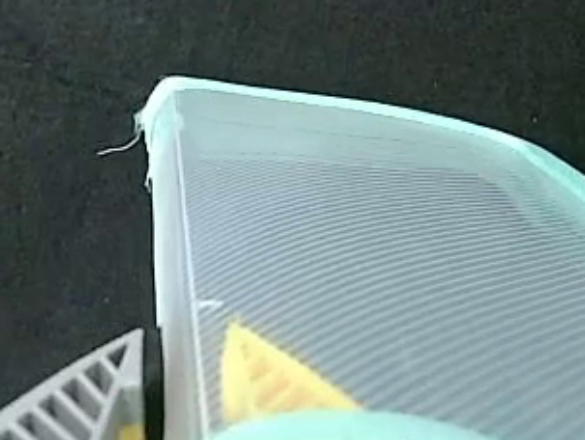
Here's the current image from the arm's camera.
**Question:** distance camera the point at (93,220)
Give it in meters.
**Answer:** 0.280

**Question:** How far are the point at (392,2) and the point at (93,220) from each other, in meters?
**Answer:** 0.124

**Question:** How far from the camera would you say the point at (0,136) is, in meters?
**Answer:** 0.281

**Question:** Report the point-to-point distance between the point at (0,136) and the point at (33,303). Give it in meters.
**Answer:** 0.056

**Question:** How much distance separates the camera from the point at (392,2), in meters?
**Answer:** 0.301

